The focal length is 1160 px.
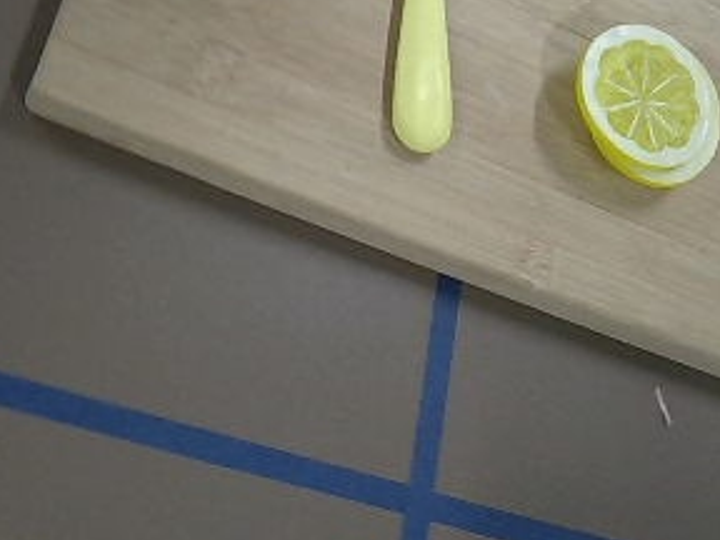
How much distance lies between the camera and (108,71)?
0.373 meters

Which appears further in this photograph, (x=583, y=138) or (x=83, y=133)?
(x=583, y=138)

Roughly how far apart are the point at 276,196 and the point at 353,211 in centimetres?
2.7

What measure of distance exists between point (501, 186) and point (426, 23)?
64 mm

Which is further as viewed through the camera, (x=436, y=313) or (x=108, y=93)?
(x=436, y=313)

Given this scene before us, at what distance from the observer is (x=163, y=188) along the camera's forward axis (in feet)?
1.273

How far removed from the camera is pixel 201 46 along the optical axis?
38.9 centimetres

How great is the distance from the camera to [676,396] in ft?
1.478

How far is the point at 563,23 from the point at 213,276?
17.5 centimetres

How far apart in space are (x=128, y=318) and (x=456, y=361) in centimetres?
11.8

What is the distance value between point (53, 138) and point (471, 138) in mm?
148

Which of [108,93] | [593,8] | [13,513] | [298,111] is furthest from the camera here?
[593,8]

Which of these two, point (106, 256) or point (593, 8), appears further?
point (593, 8)

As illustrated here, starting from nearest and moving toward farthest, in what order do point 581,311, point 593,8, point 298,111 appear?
1. point 298,111
2. point 581,311
3. point 593,8

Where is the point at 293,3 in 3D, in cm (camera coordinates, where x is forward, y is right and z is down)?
(40.7, -2.3, -9.3)

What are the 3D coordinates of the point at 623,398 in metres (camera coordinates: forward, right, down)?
(0.440, 0.099, 0.048)

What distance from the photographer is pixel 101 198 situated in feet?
1.240

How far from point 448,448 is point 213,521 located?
0.289 ft

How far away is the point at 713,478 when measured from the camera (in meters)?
0.447

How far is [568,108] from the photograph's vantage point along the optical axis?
445 millimetres

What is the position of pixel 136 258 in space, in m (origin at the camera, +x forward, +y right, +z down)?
(0.378, -0.073, -0.004)

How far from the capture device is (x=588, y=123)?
1.401 feet

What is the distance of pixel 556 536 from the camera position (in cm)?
41.3
